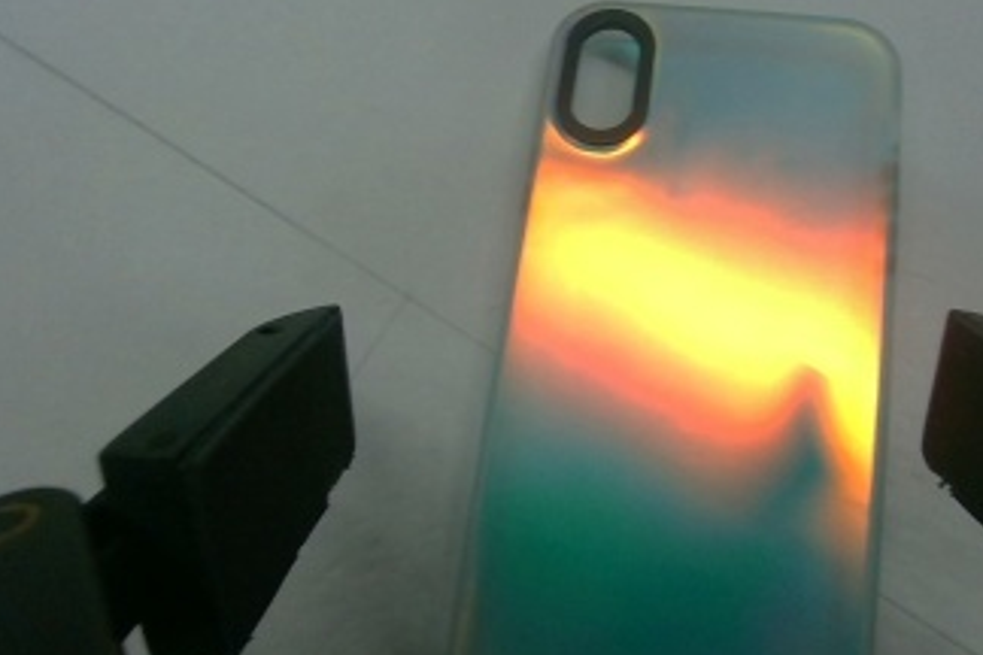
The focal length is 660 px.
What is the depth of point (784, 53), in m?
0.147
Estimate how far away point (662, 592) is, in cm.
12.4
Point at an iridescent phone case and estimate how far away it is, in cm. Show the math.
Position in the image: (705, 353)
Endpoints: (504, 333), (885, 358)
Size in the image = sqrt((885 - 504)^2 + (358 - 333)^2) = 382 px
Physical size: about 7.7 cm
Distance from the camera = focal length * physical size / size in the image = 660 * 7.7 / 382 = 13.3 cm
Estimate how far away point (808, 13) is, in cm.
15.3
